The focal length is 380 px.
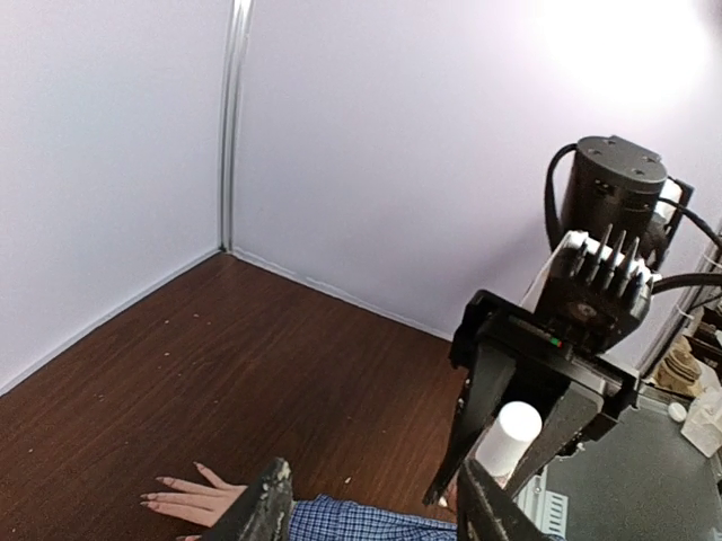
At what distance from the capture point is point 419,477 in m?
0.468

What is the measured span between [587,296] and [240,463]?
46.8 centimetres

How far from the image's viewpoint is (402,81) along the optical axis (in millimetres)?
615

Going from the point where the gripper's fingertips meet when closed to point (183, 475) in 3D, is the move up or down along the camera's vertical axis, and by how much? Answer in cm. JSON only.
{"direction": "down", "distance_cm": 19.3}

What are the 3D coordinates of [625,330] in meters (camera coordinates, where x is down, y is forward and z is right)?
(0.017, 0.109, 0.087)

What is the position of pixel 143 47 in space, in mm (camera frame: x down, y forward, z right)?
(-412, 498, -400)

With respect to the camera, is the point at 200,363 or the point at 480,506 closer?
the point at 480,506

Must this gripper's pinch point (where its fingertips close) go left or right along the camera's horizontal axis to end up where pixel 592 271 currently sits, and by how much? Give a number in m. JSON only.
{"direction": "right", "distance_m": 0.067}

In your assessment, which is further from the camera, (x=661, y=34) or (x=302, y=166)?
(x=302, y=166)

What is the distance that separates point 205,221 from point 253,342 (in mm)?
365

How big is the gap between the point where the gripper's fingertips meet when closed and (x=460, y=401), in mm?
83

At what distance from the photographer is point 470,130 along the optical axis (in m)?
0.607

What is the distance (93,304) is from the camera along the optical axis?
584 mm

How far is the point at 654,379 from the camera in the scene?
0.706 meters

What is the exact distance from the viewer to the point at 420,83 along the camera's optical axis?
605mm

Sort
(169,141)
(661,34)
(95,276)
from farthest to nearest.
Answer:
(169,141) → (95,276) → (661,34)

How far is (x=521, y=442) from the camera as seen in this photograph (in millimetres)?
114

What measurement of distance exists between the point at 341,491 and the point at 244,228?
0.668 m

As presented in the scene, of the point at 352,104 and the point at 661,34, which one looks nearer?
the point at 661,34

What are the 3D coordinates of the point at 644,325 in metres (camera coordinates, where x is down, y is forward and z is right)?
(0.086, 0.621, 0.546)

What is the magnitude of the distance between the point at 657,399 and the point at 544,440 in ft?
2.558

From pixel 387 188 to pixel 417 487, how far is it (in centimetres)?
52.1

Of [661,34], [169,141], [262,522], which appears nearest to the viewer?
[262,522]

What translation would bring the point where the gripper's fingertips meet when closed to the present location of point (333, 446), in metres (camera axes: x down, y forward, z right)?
(0.174, 0.397, -0.053)

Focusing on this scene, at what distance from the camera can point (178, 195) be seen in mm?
726

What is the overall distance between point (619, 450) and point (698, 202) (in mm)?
461

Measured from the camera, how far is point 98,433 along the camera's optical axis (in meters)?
0.410
